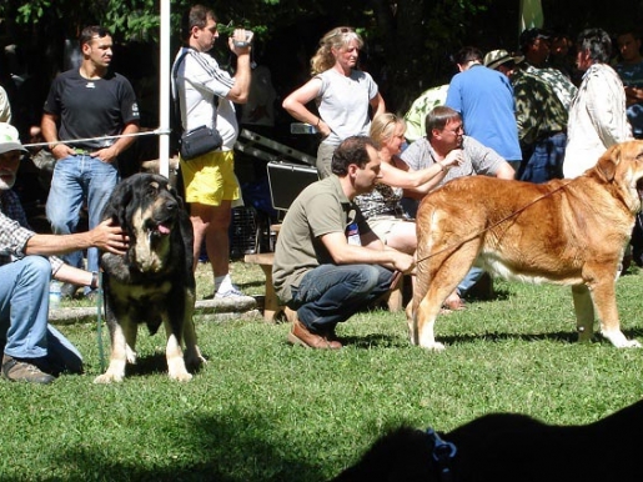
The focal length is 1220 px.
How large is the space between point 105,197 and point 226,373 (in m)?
3.56

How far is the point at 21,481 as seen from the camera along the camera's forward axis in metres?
4.98

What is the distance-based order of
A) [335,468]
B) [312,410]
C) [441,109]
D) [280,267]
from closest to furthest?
[335,468] → [312,410] → [280,267] → [441,109]

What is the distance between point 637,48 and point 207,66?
16.1ft

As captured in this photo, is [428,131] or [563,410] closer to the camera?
[563,410]

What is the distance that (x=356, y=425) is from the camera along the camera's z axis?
18.4 ft

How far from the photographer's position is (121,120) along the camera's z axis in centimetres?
1044

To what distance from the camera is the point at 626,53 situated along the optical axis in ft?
40.3

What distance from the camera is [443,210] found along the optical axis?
779cm

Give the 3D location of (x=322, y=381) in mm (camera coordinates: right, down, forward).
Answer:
(7, 768, 6645)

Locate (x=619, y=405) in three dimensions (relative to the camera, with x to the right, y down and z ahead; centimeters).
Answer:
(145, 80, 592)

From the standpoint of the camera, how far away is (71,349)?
24.2 ft

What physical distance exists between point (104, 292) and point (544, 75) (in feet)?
20.6

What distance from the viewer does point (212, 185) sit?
9.64m

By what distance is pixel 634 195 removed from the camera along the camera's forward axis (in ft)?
25.3

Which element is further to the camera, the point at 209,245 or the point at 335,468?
the point at 209,245

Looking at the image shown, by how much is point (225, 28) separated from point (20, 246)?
5.61 meters

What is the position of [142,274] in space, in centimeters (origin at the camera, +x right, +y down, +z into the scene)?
(-99, 18, 671)

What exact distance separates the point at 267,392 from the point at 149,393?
625mm

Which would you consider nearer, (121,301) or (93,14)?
(121,301)

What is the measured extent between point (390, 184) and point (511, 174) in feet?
3.82

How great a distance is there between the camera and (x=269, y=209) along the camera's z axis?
13182mm

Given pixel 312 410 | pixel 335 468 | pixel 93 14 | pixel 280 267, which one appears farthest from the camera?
pixel 93 14
